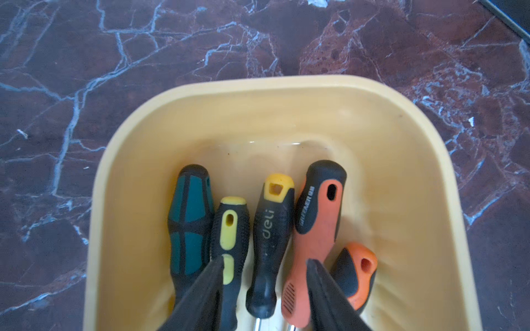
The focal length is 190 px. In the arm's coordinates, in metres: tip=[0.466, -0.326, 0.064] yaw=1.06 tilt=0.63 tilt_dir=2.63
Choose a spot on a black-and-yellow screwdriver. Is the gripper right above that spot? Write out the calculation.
Black-and-yellow screwdriver: at (272, 229)
Spot straight below the gripper: (264, 254)
Offset right in the picture ≈ 0.006 m
Offset up in the picture ≈ 0.015 m
Picture right, in the arm's axes = (cos(yaw), sin(yaw)) = (cos(1.06), sin(1.06)) = (0.489, 0.872)
Picture up, in the arm's axes = (-sin(yaw), cos(yaw)) = (-0.872, 0.489)
Move = offset right × picture right + offset up × picture up = 0.006 × (0.489, 0.872) + 0.015 × (-0.872, 0.489) = (-0.010, 0.013) m
Target = tip + move = (0.466, -0.326) + (-0.010, 0.013) = (0.456, -0.313) m
Distance to move = √((-0.010)² + 0.013²) = 0.016 m
Lined up (within 0.02 m)? 0.016 < 0.02, so yes
